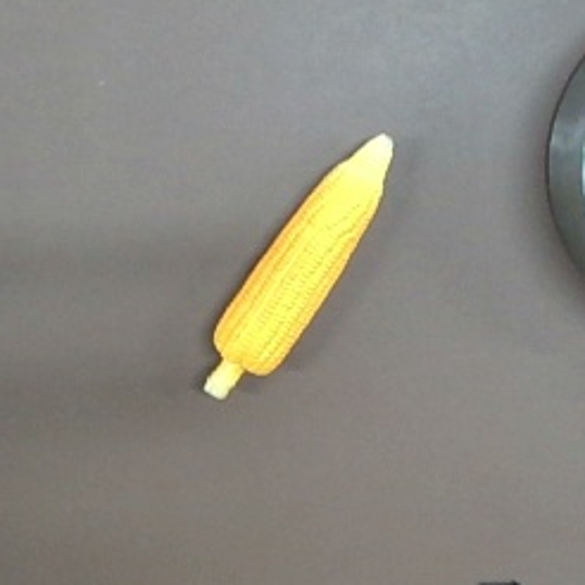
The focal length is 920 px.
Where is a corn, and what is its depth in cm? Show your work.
Position in the image: (298, 272)
Opposite edges: (212, 396), (388, 139)
Size in the image = sqrt((388 - 212)^2 + (396 - 139)^2) = 311 px
Actual size ≈ 21.4 cm
Depth = focal length * actual size / size in the image = 920 * 21.4 / 311 = 63.3 cm
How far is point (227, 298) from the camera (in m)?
0.649
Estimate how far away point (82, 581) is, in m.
0.683
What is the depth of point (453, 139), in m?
0.629
